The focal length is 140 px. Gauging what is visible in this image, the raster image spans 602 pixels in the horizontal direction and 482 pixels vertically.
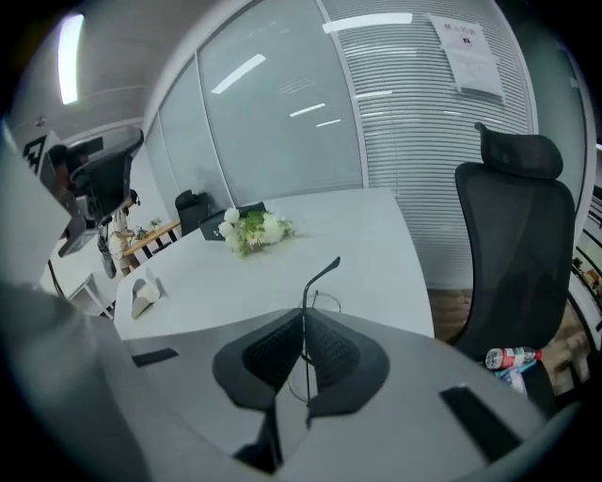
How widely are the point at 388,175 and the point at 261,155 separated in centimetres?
81.1

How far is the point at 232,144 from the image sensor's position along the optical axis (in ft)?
2.960

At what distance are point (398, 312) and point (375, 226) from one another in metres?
0.243

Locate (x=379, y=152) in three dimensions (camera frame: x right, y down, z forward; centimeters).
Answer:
(38.2, -43.8, 60.6)

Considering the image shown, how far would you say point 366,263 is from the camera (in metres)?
0.246

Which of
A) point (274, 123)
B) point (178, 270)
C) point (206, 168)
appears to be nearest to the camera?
point (178, 270)

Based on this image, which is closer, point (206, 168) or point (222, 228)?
point (222, 228)

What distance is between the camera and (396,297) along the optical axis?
0.562 ft

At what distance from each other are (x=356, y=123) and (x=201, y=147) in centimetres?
133.1

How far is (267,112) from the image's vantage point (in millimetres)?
695

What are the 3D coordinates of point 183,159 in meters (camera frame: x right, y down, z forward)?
(-1.366, -0.909, 1.204)

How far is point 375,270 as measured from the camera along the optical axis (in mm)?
225

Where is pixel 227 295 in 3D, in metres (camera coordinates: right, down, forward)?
(-0.151, 0.110, 0.249)

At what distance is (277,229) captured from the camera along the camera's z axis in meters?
0.350

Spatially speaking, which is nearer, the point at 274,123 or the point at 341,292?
the point at 341,292

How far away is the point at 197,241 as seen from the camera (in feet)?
1.950

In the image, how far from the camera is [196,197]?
1266mm

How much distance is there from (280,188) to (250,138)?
41.9 cm

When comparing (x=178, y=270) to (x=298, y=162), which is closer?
(x=178, y=270)

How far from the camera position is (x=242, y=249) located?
1.152 feet

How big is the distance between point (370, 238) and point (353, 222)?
0.098 metres

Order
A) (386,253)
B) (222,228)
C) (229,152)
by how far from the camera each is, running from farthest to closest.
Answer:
(229,152) > (222,228) > (386,253)

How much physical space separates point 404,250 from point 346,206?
0.313m
